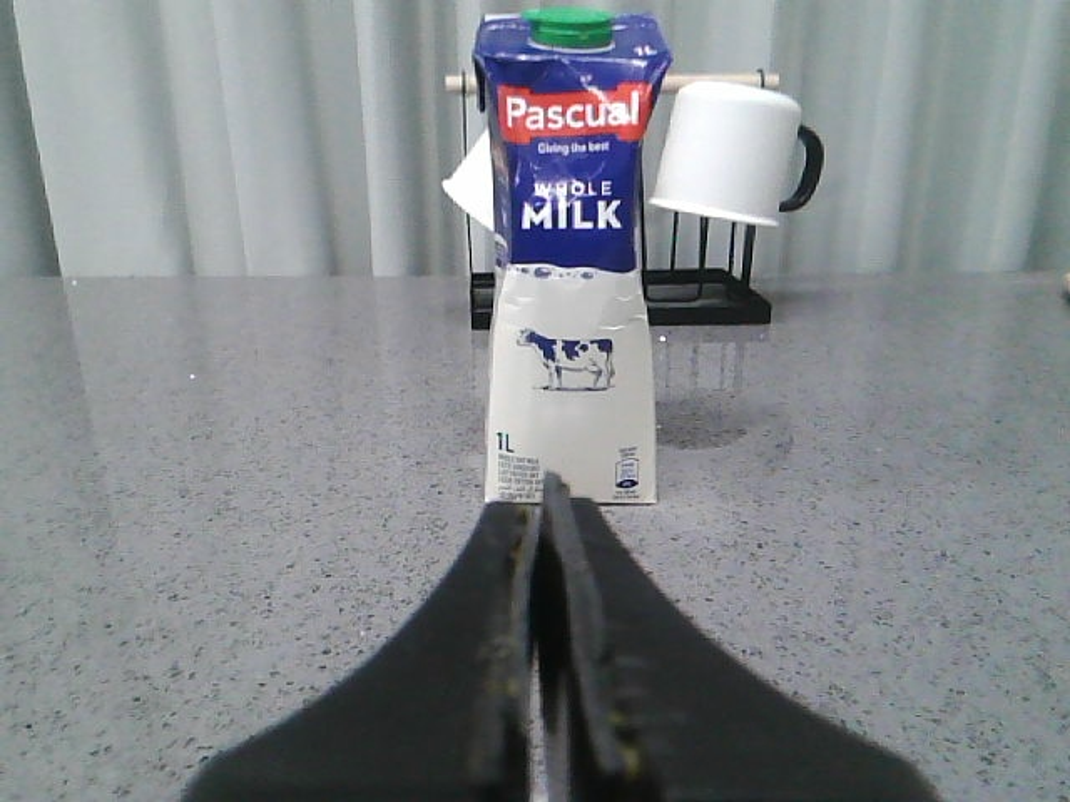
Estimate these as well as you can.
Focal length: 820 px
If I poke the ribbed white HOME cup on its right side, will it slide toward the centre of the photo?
Yes
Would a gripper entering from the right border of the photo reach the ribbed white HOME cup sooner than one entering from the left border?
Yes
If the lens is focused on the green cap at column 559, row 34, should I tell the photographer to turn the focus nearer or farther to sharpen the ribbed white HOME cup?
Farther
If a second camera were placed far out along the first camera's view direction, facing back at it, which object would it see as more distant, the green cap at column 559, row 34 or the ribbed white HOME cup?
The green cap
